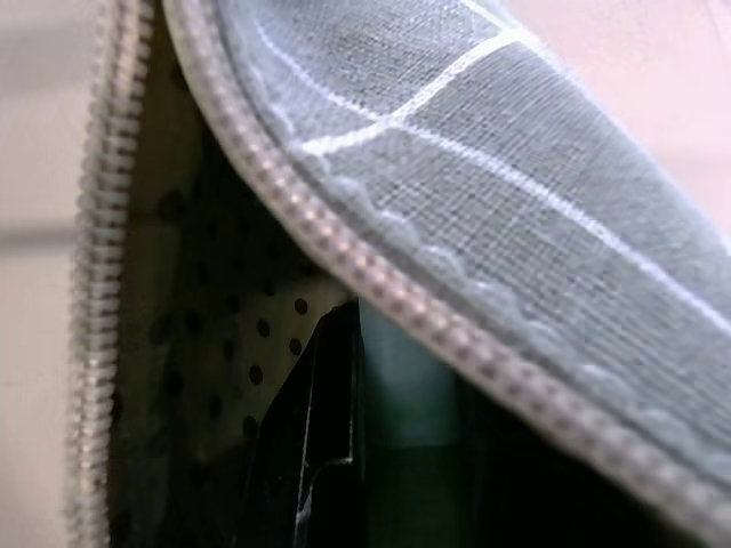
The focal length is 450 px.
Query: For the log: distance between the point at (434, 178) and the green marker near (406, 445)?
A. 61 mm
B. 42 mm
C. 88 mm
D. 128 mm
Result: B. 42 mm
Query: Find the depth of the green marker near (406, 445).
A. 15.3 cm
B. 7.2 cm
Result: B. 7.2 cm
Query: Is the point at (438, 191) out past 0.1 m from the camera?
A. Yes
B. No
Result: B. No
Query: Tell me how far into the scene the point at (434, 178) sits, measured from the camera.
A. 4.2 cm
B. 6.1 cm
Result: B. 6.1 cm
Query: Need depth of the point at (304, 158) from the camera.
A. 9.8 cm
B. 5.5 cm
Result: B. 5.5 cm
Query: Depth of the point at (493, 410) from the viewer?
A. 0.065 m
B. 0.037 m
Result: A. 0.065 m
